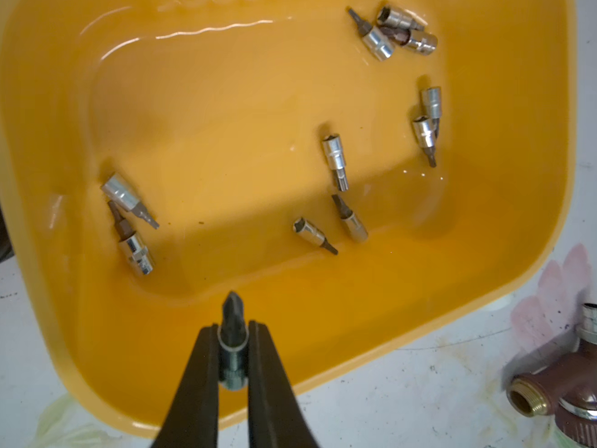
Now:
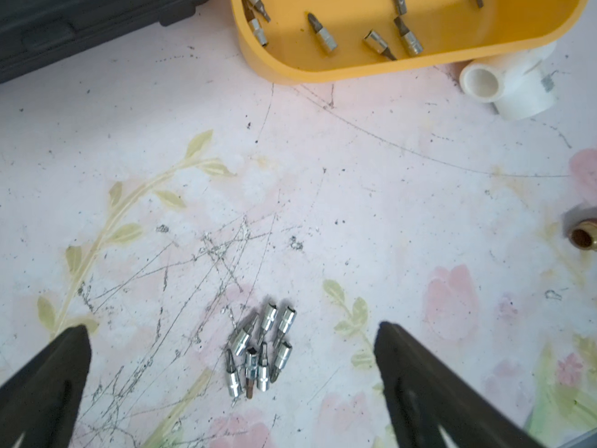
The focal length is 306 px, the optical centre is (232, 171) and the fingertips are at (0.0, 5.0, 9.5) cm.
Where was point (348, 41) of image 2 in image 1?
[274, 229]
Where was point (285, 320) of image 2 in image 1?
out of view
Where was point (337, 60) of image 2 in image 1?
[259, 262]
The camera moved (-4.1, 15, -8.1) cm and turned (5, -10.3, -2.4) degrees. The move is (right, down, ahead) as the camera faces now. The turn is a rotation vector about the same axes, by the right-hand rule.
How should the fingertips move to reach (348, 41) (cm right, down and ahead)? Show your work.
Same point in image 1: (274, 229)
Lens distortion: small
Without the rotation = (274, 229) rotated by (-5, 10.3, 2.4) degrees = (330, 263)
Shift in y = 263 − 41 = 222 px
Pixels from centre = 263 − 171 = 92 px
Depth = (focal length × move down − pixels from centre × move ahead) / shift = (306 × 15 − 92 × (-8.1)) / 222 = (4590 − (-745.2)) / 222 = 5335.2 / 222 = 24.0 cm
Right of the camera ≈ 9.2 cm
Down from the camera ≈ -9.6 cm
Offset = (right, down, depth) − fingertips = (9.2, -9.6, 24.0) − (0.0, 5.0, 9.5) = (9.2, -14.6, 14.5) cm
Between the fingers? no
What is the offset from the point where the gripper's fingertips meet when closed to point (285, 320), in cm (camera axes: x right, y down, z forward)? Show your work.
Same point in image 1: out of view, so can't triangulate
Depth ≈ 24.8 cm
Right of the camera ≈ 4.3 cm
Down from the camera ≈ 11.4 cm
Offset = (right, down, depth) − fingertips = (4.3, 11.4, 24.8) − (0.0, 5.0, 9.5) = (4.3, 6.4, 15.3) cm
Between the fingers? no
